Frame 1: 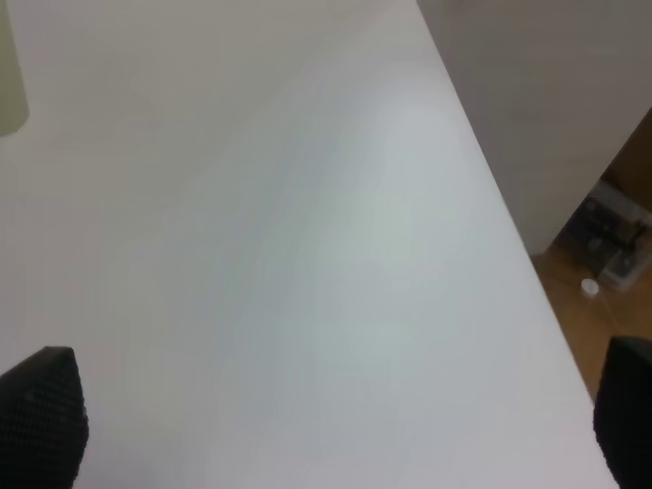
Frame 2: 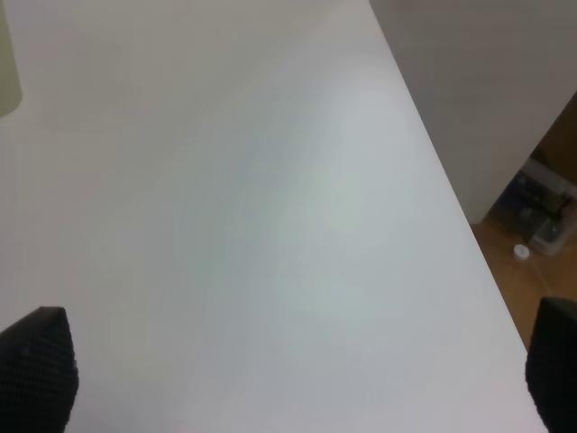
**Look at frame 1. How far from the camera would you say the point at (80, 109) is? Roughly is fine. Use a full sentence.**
The camera's distance to the point at (80, 109) comes out to 437 millimeters.

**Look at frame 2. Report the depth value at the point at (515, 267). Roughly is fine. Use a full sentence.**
The z-distance from the camera to the point at (515, 267) is 1124 millimeters.

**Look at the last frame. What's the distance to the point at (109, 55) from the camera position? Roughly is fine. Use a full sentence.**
The scene depth at the point at (109, 55) is 467 millimeters.

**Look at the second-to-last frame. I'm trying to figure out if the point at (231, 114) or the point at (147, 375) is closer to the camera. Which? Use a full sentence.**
Out of the point at (231, 114) and the point at (147, 375), closest to the camera is the point at (147, 375).

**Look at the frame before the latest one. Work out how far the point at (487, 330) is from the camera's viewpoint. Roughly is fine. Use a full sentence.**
The point at (487, 330) lies at roughly 333 millimeters from the camera.

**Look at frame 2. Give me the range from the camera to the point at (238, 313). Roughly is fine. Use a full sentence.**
Seen from the camera, the point at (238, 313) lies at a depth of 313 millimeters.

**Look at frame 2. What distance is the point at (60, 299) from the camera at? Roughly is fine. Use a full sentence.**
In camera coordinates, the point at (60, 299) has a depth of 313 millimeters.

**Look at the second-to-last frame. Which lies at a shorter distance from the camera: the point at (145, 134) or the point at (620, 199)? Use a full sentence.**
Looking at the point at (145, 134) and the point at (620, 199), what sits nearer the lens is the point at (145, 134).

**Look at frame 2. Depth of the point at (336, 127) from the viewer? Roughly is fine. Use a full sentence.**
From where the picture was taken, the point at (336, 127) is about 417 millimeters away.

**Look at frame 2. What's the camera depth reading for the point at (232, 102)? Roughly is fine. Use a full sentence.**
From where the picture was taken, the point at (232, 102) is about 433 millimeters away.

